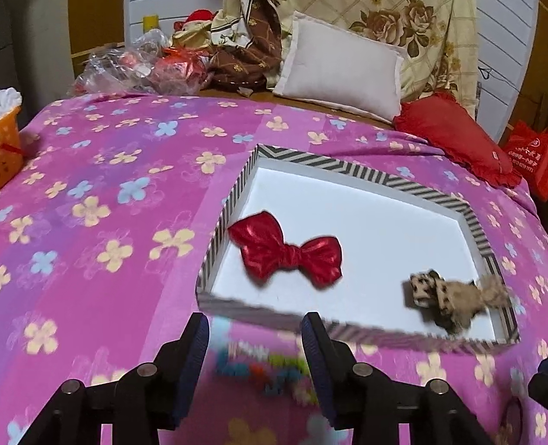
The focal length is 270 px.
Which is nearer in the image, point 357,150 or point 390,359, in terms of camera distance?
point 390,359

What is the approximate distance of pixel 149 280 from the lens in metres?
0.213

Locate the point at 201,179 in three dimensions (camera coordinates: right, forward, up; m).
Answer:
(-0.089, 0.321, 0.055)

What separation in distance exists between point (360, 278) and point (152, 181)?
0.257 metres

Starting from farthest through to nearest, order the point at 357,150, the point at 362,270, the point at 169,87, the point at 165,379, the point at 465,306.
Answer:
the point at 169,87, the point at 357,150, the point at 362,270, the point at 465,306, the point at 165,379

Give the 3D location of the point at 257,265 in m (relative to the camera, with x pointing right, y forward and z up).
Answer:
(-0.014, 0.214, -0.035)

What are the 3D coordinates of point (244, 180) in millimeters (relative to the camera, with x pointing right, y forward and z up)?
(-32, 292, 47)

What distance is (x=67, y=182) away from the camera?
0.990ft

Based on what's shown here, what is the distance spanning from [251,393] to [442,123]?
2.544 ft

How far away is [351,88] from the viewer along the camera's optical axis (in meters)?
0.710

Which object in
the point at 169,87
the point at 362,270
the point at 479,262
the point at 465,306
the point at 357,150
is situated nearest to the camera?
the point at 465,306

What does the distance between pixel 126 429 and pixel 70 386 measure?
3.0 cm

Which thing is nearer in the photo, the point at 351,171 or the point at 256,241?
the point at 256,241

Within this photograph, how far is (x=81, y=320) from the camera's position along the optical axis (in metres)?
0.171

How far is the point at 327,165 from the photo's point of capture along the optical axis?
0.340m

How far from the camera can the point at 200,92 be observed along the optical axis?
73.5cm

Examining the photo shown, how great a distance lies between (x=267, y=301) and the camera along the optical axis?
0.703 feet

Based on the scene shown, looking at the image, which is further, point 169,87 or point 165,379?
point 169,87

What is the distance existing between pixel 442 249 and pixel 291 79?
663mm

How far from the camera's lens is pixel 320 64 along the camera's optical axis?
72.1 cm

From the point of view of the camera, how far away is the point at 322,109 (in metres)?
0.728

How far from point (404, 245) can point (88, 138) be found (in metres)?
0.544

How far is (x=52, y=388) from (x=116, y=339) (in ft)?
0.246
